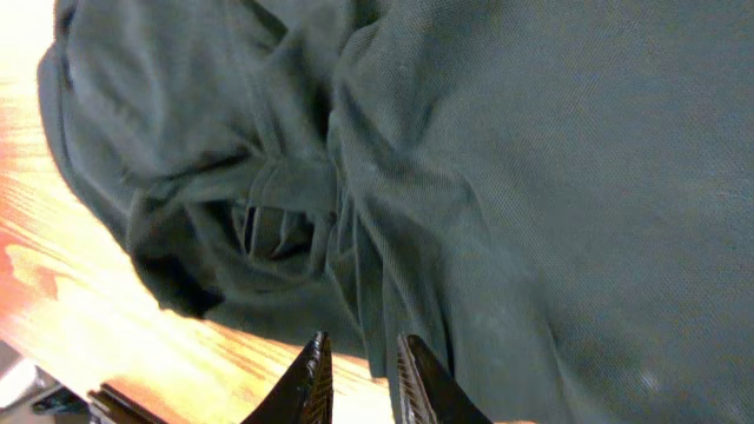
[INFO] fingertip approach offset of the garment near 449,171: 7.6 cm.
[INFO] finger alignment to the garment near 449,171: 3.0 cm to the right, then 2.1 cm up.
